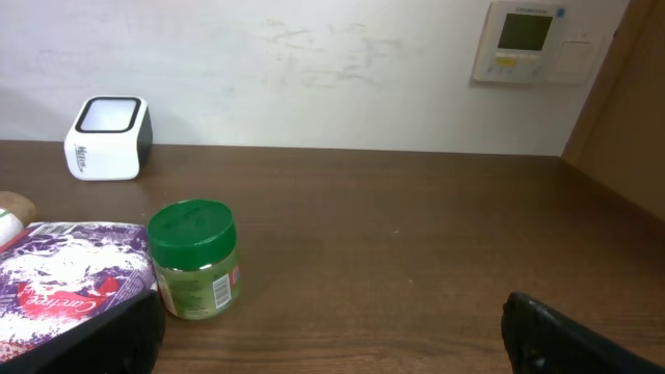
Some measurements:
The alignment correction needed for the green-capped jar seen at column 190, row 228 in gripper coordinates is 11 centimeters to the left and 7 centimeters down.
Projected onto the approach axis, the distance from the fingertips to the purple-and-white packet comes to 13 centimeters.
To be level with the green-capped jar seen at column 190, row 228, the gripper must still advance 15 centimeters.
